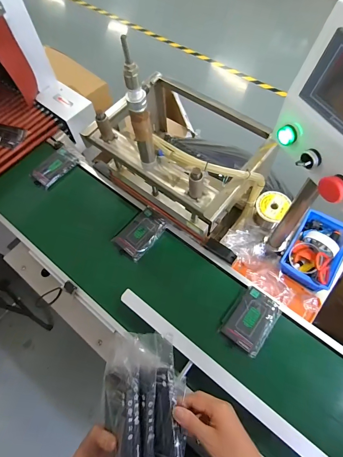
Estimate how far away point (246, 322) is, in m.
0.65
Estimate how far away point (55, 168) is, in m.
0.86
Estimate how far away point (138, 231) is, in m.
0.76
